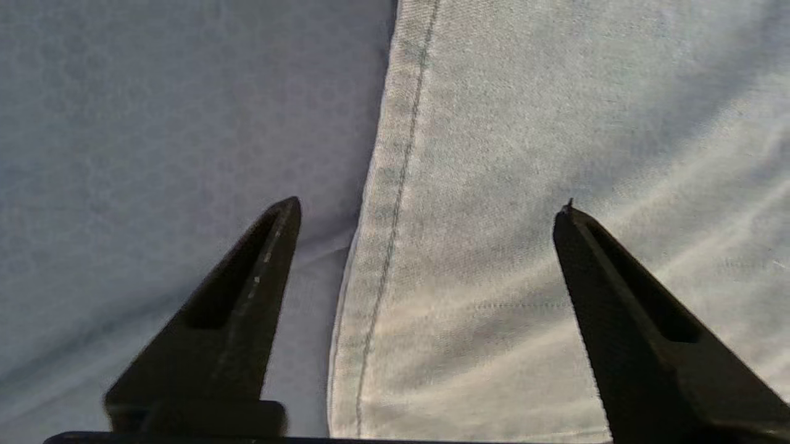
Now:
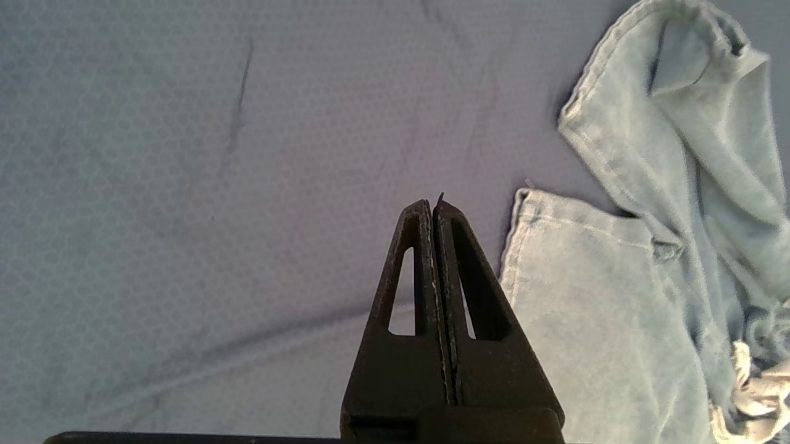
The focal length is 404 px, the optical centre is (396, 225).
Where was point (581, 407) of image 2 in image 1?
hidden
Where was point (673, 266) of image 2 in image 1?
out of view
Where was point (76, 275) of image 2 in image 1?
out of view
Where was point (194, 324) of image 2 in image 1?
out of view
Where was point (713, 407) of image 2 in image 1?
out of view
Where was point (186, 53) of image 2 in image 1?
out of view
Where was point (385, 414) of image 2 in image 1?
on the gripper
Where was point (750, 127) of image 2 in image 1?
out of view
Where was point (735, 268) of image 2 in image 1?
out of view
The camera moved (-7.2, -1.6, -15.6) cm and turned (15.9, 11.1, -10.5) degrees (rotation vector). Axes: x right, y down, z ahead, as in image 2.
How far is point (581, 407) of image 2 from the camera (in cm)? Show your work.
Match in image 1: hidden, so can't triangulate
Depth by eye ≈ 39.6 cm
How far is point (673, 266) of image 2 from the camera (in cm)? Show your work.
Match in image 1: out of view, so can't triangulate
Depth by eye ≈ 41.9 cm
